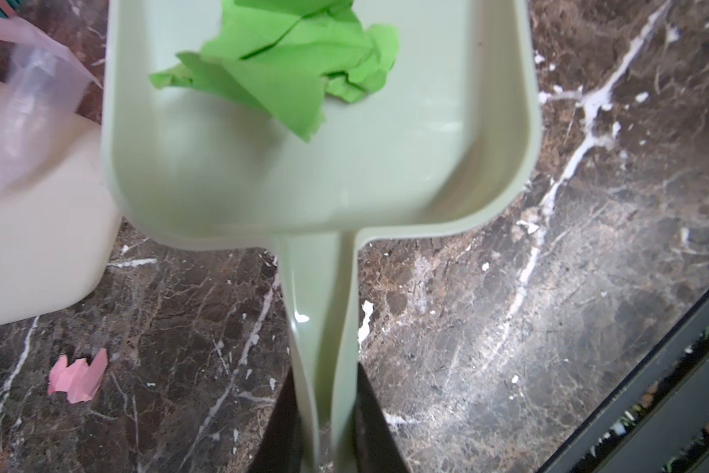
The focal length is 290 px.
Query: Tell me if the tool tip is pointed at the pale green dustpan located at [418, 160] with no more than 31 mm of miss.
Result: Nope
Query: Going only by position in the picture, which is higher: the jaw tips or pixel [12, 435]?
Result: The jaw tips
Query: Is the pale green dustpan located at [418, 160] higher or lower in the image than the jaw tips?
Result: Higher
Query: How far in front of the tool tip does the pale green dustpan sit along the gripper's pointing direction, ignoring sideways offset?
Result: 38 mm
